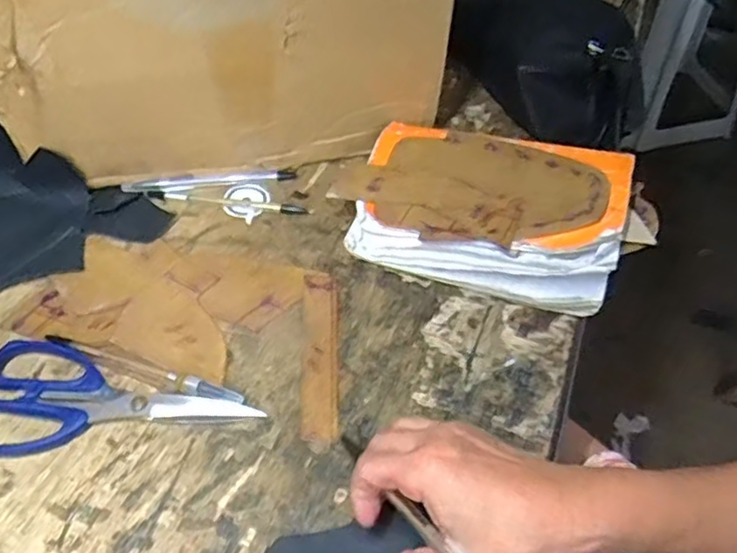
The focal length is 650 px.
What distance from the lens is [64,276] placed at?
1.628 feet

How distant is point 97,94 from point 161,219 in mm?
113

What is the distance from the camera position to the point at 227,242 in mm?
525

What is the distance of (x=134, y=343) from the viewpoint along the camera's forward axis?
1.499ft

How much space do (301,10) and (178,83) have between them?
4.08 inches

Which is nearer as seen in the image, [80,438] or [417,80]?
[80,438]

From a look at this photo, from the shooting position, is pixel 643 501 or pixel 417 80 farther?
pixel 417 80

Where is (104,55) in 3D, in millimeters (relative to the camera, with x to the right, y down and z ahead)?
(-181, -151, 446)

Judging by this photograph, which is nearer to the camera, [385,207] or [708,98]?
[385,207]

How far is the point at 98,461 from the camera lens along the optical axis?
0.404 m

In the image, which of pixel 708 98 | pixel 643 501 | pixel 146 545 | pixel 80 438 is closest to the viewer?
pixel 643 501

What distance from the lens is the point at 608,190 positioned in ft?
1.537

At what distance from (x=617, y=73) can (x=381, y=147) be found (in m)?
0.221

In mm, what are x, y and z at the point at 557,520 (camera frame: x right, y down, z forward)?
(88, 114, 304)

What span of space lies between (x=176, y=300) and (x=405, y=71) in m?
0.259

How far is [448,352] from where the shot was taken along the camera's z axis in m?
0.458

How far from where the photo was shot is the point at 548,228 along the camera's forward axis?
0.460 m

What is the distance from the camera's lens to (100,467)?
403 millimetres

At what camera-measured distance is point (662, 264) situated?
140.7 centimetres

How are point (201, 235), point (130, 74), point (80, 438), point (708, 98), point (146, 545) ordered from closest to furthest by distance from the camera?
point (146, 545)
point (80, 438)
point (130, 74)
point (201, 235)
point (708, 98)

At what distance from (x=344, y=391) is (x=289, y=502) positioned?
0.080 m

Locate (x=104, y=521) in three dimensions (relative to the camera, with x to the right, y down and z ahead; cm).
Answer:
(-15.5, 14.4, 38.1)

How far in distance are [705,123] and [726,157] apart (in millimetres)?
104
